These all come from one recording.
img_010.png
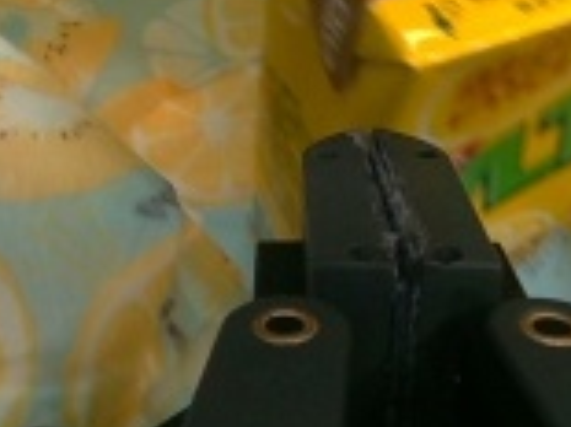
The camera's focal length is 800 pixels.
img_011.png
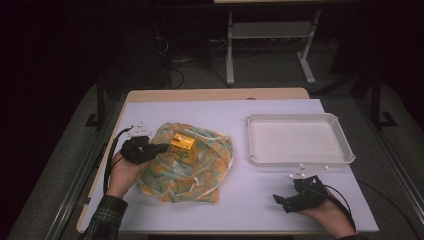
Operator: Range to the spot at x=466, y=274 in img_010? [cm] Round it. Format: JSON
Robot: {"estimate_cm": 8}
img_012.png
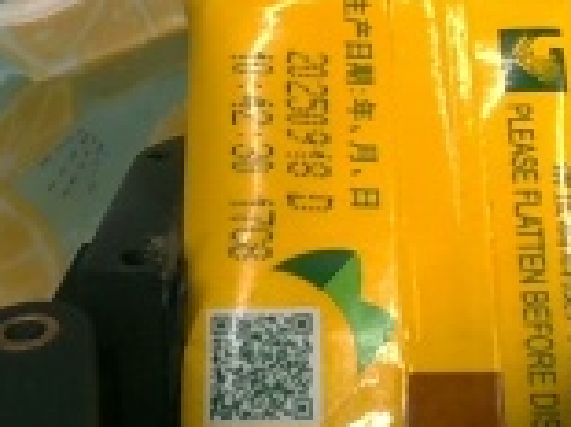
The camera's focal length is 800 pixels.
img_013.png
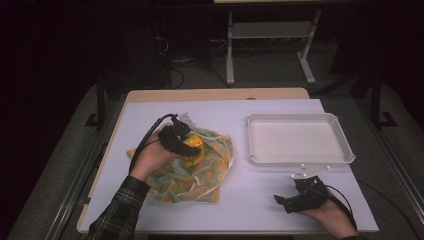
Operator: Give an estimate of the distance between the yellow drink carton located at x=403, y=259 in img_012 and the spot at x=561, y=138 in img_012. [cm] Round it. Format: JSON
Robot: {"estimate_cm": 2}
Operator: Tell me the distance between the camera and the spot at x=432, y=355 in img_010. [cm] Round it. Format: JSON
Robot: {"estimate_cm": 8}
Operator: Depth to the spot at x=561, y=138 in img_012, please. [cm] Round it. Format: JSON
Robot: {"estimate_cm": 9}
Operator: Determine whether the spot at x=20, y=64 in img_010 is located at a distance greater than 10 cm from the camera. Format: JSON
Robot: {"estimate": true}
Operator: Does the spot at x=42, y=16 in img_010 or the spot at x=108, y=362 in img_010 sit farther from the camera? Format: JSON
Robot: {"estimate": "spot at x=42, y=16 in img_010"}
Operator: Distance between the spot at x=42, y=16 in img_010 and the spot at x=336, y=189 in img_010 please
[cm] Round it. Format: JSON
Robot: {"estimate_cm": 12}
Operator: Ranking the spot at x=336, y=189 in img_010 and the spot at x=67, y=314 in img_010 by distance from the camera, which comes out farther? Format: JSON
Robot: {"estimate": "spot at x=67, y=314 in img_010"}
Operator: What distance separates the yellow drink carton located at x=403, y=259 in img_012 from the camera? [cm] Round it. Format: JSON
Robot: {"estimate_cm": 8}
